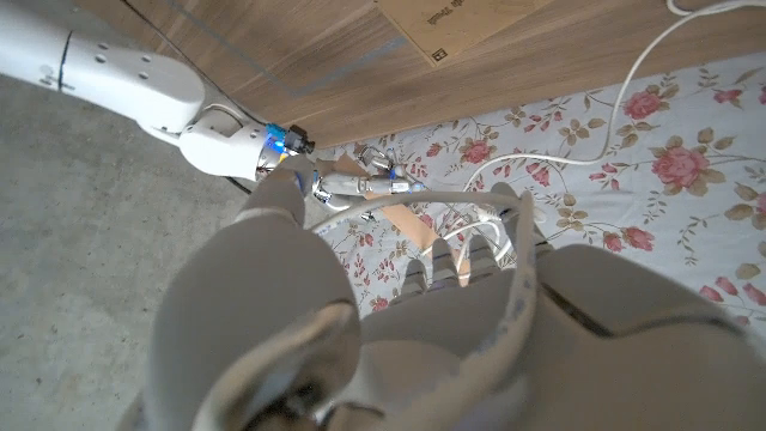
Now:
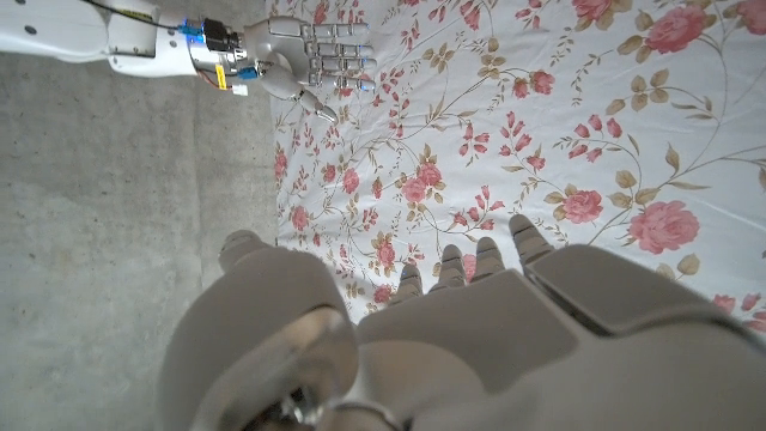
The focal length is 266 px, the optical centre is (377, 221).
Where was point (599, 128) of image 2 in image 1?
[734, 293]
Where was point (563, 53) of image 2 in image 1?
[656, 213]
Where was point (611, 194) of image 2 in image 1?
out of view
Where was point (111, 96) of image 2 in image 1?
[188, 218]
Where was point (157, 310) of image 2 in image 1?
out of view
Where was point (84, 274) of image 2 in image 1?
[81, 409]
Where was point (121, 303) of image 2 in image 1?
out of view
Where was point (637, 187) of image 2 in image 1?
out of view
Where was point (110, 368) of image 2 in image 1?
out of view
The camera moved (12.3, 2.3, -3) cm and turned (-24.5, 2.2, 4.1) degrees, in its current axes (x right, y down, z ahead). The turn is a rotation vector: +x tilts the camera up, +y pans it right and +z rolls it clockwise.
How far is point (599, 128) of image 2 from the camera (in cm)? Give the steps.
In image 1: (734, 293)
Lens distortion: small
Without the rotation = (734, 293) rotated by (24.5, -2.2, -4.1) degrees = (706, 152)
Disparity in x = 706 - 599 = 107 px
Pixels from centre = 706 - 377 = 329 px
Depth = (focal length × move right - pixels from centre × move ahead) / disparity = (266 × 12.3 - 329 × (-3)) / 107 = (3271.8 - (-987)) / 107 = 4258.8 / 107 = 39.8 cm
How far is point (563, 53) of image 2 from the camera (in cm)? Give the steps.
In image 1: (656, 213)
Lens distortion: small, but non-square pixels can throw off triangulation
Depth by eye ≈ 40.9 cm
